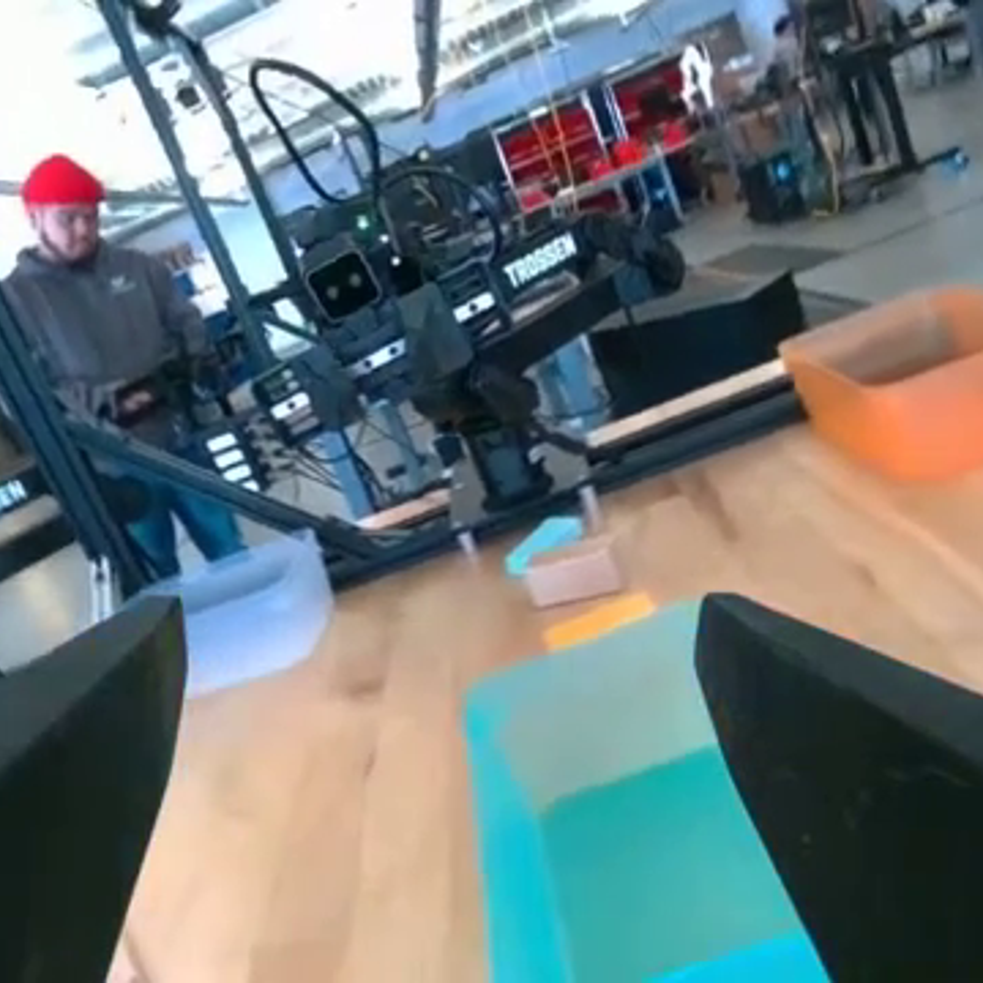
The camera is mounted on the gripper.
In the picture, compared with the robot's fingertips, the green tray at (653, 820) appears lower.
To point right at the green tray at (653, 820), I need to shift 10.7 cm to the right and 20.9 cm down.
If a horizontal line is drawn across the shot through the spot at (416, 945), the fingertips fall above it.
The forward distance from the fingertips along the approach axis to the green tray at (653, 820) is 20.5 cm.
